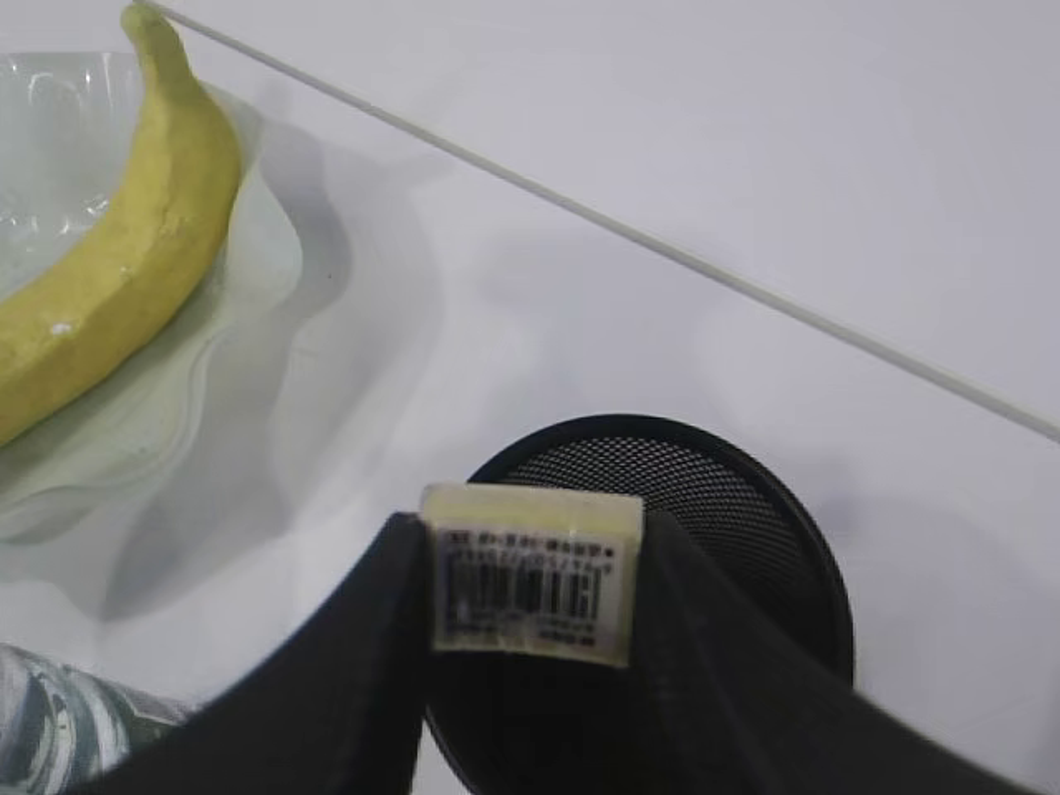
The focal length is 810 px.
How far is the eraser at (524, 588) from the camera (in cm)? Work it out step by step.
True size: about 2.3 cm
Edge pixels: (518, 653), (534, 488)
Size in the image = sqrt((534 - 518)^2 + (653 - 488)^2) = 166 px
Depth = focal length * true size / size in the image = 810 * 2.3 / 166 = 11.2 cm
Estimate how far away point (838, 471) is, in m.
0.27
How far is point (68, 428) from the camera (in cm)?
30.5
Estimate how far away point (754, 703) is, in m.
0.07
